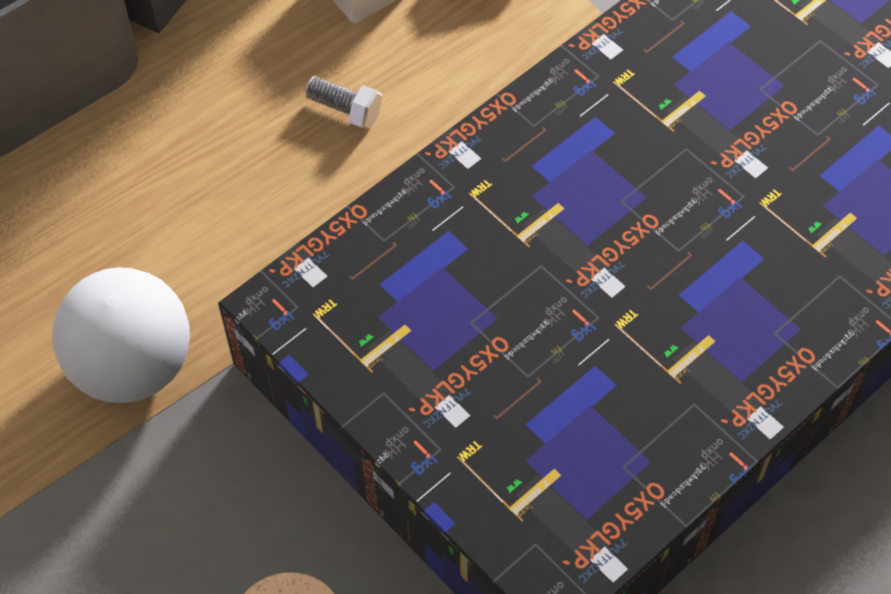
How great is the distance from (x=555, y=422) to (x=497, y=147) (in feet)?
0.44

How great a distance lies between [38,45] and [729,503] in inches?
14.36

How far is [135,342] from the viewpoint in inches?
27.10

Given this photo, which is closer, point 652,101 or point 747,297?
point 747,297

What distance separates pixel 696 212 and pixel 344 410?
173mm

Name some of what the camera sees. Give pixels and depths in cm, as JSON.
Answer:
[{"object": "ball", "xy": [121, 335], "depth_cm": 68.7}]

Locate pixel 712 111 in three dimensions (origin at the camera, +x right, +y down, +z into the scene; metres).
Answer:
(0.117, -0.081, 0.738)

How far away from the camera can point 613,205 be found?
0.71m

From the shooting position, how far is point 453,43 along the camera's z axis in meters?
0.83

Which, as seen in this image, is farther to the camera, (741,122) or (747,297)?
(741,122)

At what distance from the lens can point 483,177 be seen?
72.2 centimetres

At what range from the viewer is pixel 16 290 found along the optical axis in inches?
29.91

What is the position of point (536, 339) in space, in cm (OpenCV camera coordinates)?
(3.7, 1.7, 68.2)

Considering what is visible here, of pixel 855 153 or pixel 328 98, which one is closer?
pixel 855 153

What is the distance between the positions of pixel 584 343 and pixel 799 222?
10.9 cm

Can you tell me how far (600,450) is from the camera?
0.66 metres

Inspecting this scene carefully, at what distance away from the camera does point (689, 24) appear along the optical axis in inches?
30.02

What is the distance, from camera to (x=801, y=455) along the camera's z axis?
70.6 centimetres
